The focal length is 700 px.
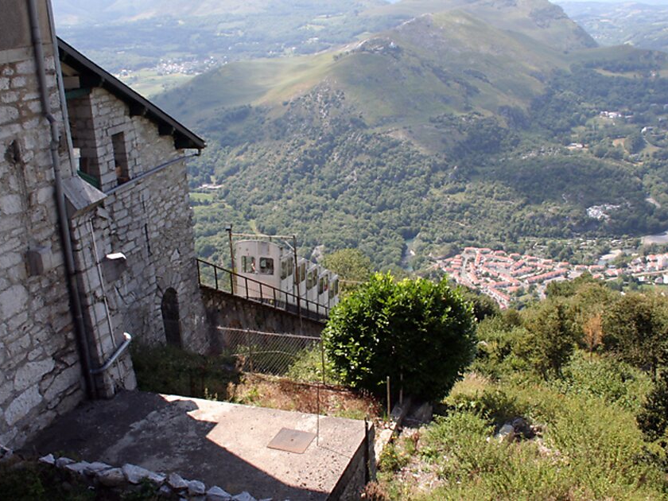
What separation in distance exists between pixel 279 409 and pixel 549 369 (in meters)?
9.29

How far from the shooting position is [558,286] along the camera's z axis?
3843 cm

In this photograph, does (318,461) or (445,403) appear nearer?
(318,461)

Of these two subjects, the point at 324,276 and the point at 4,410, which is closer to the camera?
the point at 4,410

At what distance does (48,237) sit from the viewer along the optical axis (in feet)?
26.0

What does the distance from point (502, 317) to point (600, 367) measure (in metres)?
11.7

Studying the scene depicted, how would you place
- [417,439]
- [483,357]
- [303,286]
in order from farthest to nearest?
[303,286], [483,357], [417,439]

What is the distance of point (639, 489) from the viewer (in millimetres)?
8830

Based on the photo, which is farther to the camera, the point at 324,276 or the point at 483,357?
the point at 324,276

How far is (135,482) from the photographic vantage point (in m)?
6.61

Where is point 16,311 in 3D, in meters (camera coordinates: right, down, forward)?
(-3.42, 0.66, 7.58)

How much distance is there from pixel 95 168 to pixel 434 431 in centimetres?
755

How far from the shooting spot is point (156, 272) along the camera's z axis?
48.8 feet

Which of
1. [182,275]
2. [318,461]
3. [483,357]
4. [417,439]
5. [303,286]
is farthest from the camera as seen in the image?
[303,286]

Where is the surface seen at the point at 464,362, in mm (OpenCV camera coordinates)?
(2149, 1847, 11605)

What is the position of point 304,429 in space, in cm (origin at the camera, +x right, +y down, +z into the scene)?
(-33, 204, 803)

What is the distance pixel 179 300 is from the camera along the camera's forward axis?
52.3 feet

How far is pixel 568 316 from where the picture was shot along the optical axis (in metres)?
19.0

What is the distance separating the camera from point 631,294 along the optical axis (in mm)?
20092

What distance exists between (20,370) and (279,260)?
48.8ft

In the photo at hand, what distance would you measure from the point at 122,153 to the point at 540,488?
9731 millimetres

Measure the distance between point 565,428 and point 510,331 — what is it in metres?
14.0

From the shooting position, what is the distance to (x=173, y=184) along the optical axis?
1565 cm
